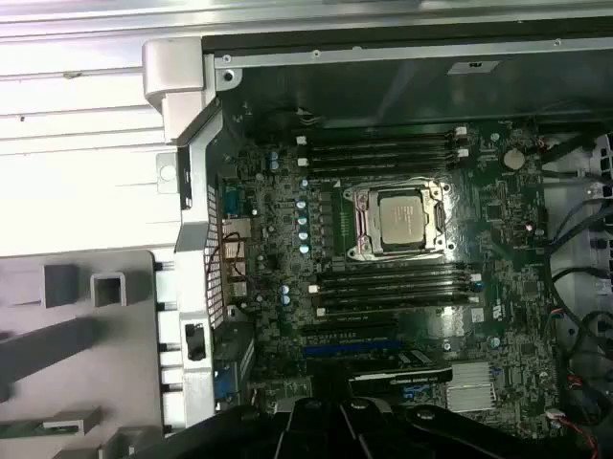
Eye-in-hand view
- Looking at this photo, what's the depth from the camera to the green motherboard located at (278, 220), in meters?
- That's 0.357 m.
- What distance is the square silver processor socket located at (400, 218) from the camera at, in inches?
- It's about 13.9 in away.
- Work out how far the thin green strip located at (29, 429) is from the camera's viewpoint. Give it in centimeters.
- Looks like 34.2 cm.
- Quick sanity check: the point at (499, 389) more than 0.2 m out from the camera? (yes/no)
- yes
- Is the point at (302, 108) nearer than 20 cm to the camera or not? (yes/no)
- no
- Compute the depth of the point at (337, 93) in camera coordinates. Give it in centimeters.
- Close to 28.1 cm.
